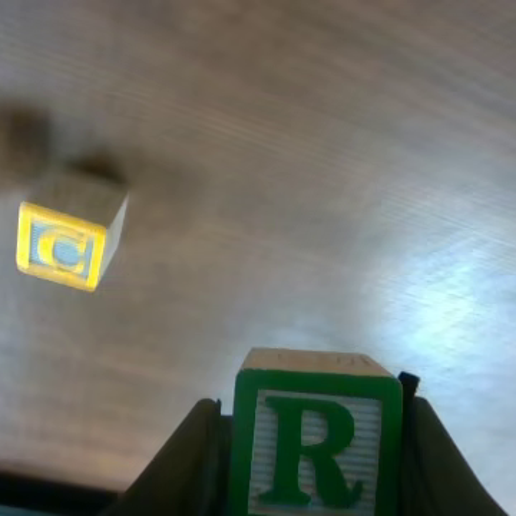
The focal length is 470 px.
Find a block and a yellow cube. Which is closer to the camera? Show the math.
Block: at (316, 420), depth ≈ 7.4 cm
Yellow cube: at (70, 215), depth ≈ 16.4 cm
Compare the depths: 7.4 < 16.4
Answer: block
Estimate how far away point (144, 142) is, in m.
0.18
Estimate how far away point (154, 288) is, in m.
0.22
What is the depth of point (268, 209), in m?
0.19
